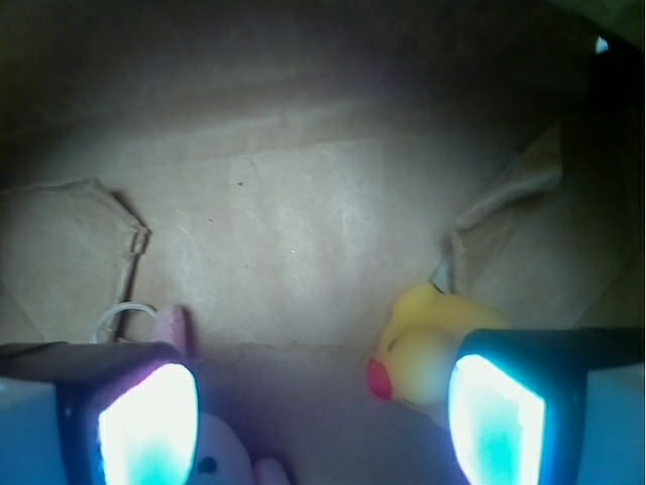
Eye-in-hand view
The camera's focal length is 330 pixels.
what depth is the spot at pixel <489, 114> at
Roughly is fine. Spell it out.
One hundred millimetres.
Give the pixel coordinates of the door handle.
Not in the image.
Compute the depth of the yellow duck in camera coordinates. Roughly is fine. Spell it out.
Seventy-three millimetres.
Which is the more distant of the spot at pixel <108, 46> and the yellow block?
Not in this picture.
